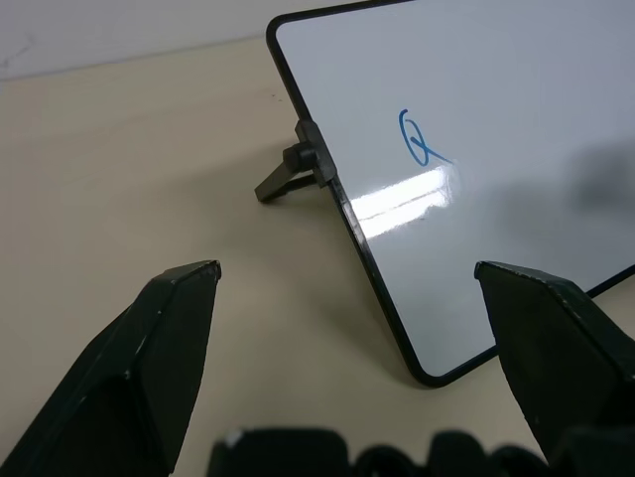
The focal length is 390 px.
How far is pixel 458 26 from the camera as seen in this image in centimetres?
23.0

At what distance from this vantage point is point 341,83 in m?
0.199

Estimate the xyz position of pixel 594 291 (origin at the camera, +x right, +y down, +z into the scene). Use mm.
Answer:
(151, 28, 210)

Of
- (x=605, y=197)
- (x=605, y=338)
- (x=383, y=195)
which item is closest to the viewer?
(x=605, y=338)

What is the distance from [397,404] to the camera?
0.177 m

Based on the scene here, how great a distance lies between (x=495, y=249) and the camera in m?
0.202

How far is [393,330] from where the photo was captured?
0.180 m

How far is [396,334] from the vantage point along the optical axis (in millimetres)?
180

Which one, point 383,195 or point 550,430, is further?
point 383,195

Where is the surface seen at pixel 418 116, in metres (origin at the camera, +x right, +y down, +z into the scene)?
(0.053, -0.065, 0.207)

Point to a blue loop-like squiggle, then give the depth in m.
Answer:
(421, 139), 0.204 m

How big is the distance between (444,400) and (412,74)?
0.551 ft

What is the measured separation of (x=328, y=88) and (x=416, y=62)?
0.057m

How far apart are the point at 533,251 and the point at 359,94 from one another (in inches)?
4.87

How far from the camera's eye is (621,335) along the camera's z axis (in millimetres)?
65

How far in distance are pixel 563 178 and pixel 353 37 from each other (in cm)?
14.4

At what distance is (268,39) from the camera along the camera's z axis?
0.634 feet

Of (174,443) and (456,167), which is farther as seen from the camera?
(456,167)
